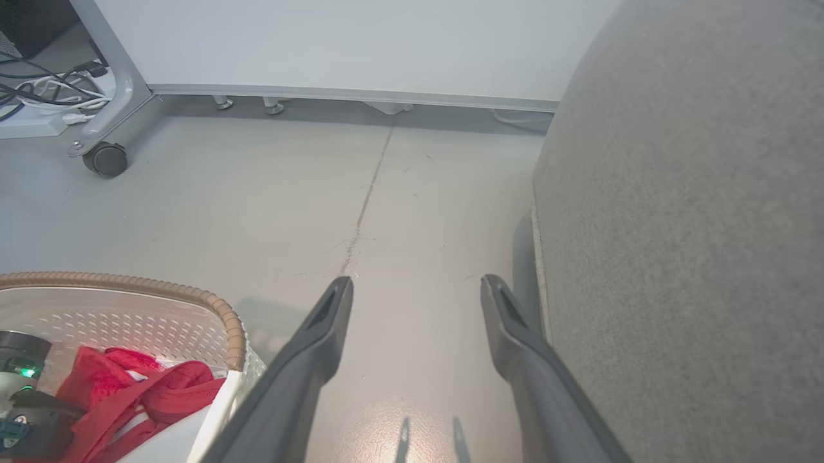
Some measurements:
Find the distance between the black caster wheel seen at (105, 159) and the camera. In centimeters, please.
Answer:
Around 51.6 cm.
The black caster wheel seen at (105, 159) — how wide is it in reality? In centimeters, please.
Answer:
Around 6.1 cm.
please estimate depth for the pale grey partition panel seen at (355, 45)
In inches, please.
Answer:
Around 19.5 in.
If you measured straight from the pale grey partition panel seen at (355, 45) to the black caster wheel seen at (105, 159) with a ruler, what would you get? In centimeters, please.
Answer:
Around 45.9 cm.
